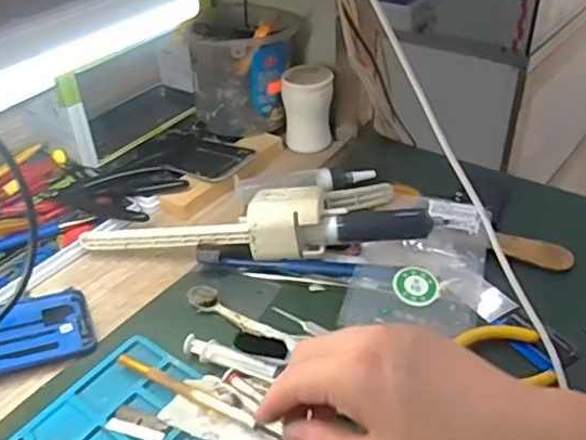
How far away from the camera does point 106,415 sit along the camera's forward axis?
409mm

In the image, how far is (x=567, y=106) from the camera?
2093 mm

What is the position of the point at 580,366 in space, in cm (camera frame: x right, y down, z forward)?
(20.0, 10.2, 44.9)

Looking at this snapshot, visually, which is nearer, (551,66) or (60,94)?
(60,94)

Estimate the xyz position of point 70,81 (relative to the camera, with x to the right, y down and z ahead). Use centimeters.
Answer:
(-21.7, -13.5, 58.4)

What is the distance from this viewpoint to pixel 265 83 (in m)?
0.645

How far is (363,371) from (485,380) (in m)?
0.058

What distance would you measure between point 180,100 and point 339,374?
0.589 m

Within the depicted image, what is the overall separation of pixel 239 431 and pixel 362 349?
0.445 feet

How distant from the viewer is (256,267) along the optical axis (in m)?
0.516

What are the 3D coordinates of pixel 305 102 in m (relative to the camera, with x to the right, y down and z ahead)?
(0.013, -0.123, 0.643)

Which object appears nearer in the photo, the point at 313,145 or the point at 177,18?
the point at 177,18

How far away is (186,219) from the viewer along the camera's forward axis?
1.936 ft

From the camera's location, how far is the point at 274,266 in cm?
51.2

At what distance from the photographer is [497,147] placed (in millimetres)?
1329

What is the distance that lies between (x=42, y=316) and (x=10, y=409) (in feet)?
0.274

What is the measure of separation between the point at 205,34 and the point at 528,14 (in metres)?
0.732

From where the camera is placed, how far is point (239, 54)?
2.009 feet

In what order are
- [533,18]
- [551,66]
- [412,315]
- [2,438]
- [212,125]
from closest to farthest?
1. [2,438]
2. [412,315]
3. [212,125]
4. [533,18]
5. [551,66]

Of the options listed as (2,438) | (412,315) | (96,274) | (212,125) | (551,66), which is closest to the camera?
(2,438)

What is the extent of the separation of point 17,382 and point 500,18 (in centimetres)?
104.9

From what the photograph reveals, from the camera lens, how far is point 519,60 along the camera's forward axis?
116.4 centimetres

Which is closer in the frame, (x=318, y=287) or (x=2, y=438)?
(x=2, y=438)
